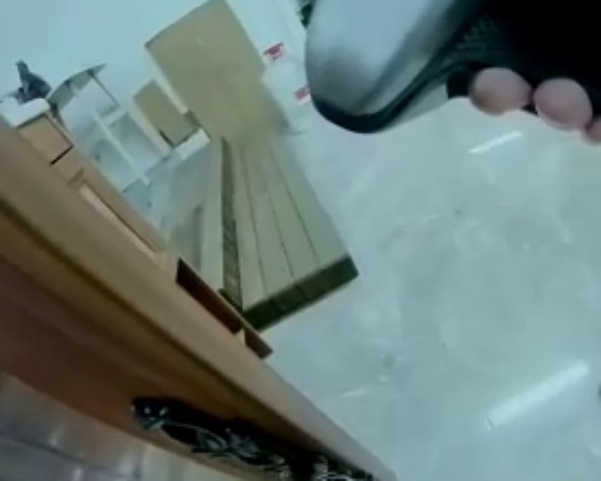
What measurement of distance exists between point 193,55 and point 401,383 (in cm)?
245.0

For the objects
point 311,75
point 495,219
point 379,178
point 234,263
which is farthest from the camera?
point 379,178

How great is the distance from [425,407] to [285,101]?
6.390 feet

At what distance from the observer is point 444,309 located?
2.381ft

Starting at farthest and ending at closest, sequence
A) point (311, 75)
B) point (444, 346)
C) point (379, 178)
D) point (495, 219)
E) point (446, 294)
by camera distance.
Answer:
point (379, 178)
point (495, 219)
point (446, 294)
point (444, 346)
point (311, 75)

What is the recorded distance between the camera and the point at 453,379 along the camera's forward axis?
58.6 cm

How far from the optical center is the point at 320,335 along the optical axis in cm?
83.5

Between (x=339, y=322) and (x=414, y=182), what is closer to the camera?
(x=339, y=322)

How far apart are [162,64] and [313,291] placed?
6.990ft

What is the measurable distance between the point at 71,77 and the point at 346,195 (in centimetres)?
160.5

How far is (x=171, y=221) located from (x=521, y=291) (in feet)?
4.460

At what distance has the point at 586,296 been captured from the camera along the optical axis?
1.897 feet

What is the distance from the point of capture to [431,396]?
22.82 inches

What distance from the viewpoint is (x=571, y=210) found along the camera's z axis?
0.768m

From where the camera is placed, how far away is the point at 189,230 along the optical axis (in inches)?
50.68

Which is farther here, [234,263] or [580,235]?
[234,263]

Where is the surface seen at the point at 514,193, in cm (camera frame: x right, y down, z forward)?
(63.1, -16.8, 91.3)

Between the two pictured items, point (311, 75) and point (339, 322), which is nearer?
point (311, 75)

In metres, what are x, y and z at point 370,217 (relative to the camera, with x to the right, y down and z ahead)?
(0.235, -0.082, 1.133)

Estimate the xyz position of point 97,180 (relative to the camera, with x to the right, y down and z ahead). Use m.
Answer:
(-0.344, -0.117, 0.536)

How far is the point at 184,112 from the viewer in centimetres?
238.8

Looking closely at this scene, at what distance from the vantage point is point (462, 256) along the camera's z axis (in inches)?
32.33

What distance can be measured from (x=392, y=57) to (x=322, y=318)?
846mm
